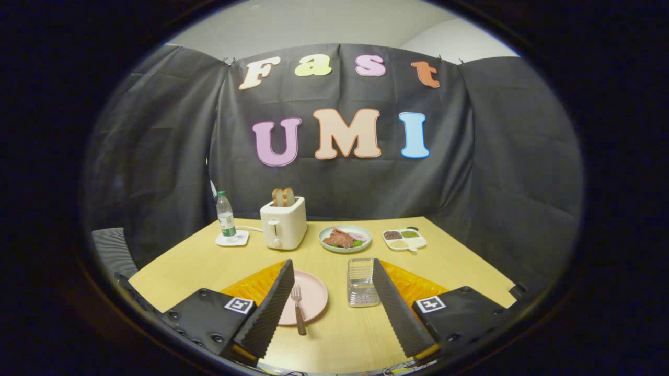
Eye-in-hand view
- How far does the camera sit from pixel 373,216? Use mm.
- 904 millimetres
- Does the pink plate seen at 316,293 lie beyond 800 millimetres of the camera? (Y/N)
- N
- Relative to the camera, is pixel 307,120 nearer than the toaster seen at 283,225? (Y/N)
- N
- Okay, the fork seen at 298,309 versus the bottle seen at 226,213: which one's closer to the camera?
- the fork
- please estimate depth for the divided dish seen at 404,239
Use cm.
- 58.5 centimetres
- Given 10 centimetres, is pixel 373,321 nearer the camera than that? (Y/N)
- N
